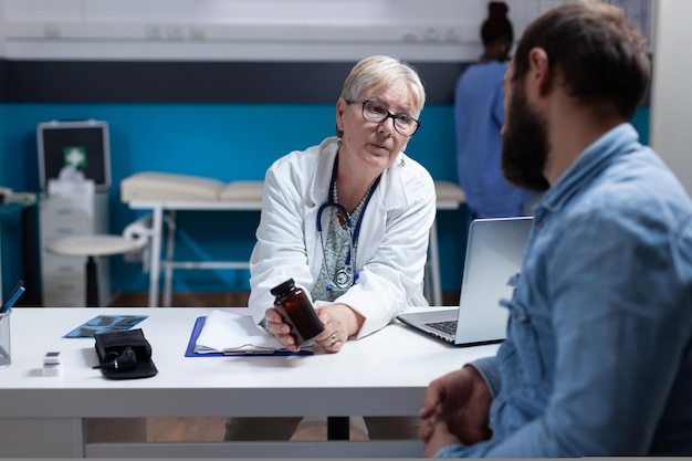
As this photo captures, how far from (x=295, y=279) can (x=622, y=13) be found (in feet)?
3.24

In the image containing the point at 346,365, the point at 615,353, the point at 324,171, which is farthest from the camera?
the point at 324,171

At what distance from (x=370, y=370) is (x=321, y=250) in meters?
0.54

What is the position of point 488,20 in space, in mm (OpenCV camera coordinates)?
(780, -1154, 4535)

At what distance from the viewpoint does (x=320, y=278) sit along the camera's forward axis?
2.00m

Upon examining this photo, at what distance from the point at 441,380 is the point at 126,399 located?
0.53 meters

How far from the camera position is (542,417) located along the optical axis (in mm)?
993

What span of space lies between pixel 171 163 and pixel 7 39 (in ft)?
3.80

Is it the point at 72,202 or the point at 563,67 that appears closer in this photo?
the point at 563,67

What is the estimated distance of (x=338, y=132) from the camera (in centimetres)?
212

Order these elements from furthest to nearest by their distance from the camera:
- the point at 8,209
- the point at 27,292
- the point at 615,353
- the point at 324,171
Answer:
the point at 27,292
the point at 8,209
the point at 324,171
the point at 615,353

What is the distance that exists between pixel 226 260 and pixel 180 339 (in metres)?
3.24

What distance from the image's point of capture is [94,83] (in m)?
4.71

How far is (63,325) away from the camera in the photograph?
1.81 m

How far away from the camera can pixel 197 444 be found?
56.9 inches

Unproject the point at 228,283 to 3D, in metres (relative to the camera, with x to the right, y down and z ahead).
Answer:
(-0.71, 0.32, 4.95)

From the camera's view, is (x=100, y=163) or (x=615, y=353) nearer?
(x=615, y=353)

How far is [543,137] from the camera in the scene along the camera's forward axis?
108 cm

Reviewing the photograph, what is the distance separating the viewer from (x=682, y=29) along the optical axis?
10.6 ft

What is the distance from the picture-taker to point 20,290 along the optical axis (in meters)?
1.50

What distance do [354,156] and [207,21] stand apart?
3.00 metres

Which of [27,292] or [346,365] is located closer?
[346,365]

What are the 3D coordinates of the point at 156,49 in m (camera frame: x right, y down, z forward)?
(-1.09, -1.04, 4.74)
